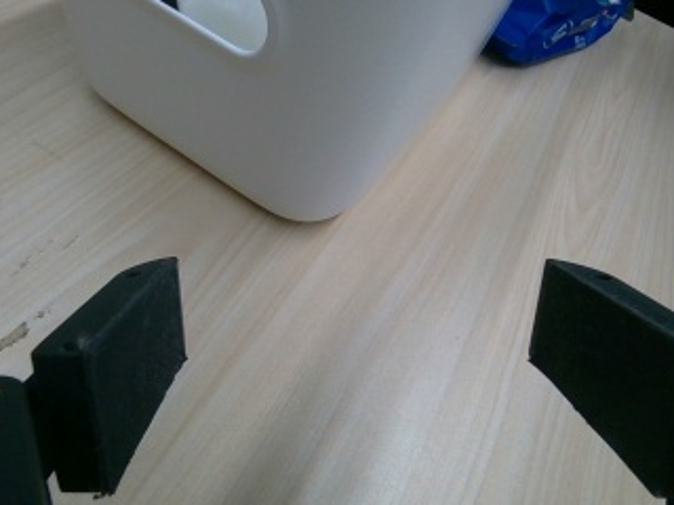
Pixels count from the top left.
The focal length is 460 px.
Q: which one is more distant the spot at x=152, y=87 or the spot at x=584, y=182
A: The spot at x=584, y=182
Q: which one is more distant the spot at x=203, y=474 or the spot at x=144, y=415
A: The spot at x=203, y=474
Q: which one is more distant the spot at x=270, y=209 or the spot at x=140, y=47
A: The spot at x=270, y=209
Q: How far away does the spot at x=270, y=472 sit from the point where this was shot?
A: 6.7 inches
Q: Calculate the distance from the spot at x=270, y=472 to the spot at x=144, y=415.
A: 4.1 inches
